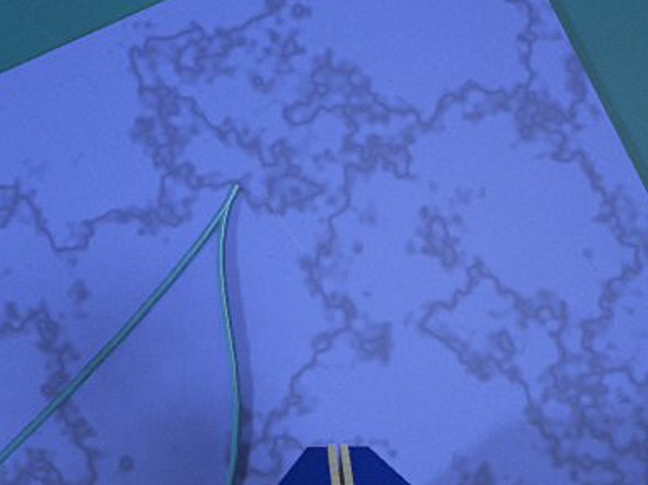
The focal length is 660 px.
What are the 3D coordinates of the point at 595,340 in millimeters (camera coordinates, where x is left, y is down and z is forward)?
(-100, 36, 249)

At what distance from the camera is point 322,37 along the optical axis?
260 millimetres

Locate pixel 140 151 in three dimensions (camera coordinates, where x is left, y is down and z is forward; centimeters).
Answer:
(7.1, -3.5, 25.4)

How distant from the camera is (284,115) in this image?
256 millimetres

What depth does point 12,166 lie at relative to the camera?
25.2 centimetres

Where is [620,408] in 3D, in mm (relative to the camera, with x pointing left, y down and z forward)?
(-109, 61, 246)

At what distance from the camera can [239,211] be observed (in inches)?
9.91

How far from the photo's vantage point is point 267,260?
0.250 m

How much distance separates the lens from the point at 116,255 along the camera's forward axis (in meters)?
0.249

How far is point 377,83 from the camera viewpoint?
0.258 meters

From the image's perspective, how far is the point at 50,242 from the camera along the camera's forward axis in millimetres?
249

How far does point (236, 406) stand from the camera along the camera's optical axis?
24.0 cm

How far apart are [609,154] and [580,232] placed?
0.032 metres
